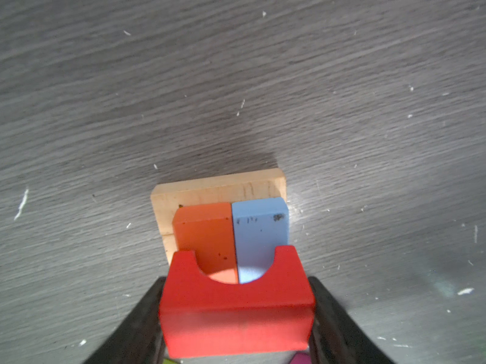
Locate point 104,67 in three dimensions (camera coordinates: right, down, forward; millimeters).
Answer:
(-69, -53, 97)

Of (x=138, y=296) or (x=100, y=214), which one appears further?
(x=138, y=296)

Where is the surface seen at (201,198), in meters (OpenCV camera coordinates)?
(-0.023, 0.008, 0.112)

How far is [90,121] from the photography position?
0.10m

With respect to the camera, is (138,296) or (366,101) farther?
(138,296)

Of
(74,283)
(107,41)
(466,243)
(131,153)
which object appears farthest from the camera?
(466,243)

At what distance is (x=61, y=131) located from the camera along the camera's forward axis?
105mm

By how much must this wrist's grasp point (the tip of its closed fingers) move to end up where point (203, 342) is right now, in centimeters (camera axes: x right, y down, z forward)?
(-1.1, 1.2, -1.3)

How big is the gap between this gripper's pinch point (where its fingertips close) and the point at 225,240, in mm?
22

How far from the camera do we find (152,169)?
0.12m

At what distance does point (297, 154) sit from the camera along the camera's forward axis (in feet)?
0.41

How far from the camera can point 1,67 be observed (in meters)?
0.09

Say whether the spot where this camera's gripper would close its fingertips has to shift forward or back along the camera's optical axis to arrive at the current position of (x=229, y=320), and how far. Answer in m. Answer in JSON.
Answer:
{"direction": "back", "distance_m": 0.017}

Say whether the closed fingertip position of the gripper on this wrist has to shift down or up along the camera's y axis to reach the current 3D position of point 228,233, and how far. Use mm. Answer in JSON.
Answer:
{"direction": "up", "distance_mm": 23}

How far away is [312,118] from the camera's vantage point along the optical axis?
0.387 feet

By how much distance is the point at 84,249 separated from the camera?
0.433ft

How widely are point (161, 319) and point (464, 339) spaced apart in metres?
0.29

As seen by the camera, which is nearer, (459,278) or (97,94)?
(97,94)

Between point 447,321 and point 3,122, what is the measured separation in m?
0.36

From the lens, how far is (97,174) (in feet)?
0.38

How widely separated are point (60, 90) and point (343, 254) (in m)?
0.20

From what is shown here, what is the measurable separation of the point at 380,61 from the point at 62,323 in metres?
0.27

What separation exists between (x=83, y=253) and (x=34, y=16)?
12.5 centimetres

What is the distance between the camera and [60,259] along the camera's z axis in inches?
5.24

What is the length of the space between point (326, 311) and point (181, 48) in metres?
0.12

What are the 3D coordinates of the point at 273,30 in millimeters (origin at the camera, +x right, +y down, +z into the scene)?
(15, -71, 100)

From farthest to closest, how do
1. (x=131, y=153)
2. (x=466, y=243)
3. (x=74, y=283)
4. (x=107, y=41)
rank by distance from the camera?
(x=466, y=243) → (x=74, y=283) → (x=131, y=153) → (x=107, y=41)
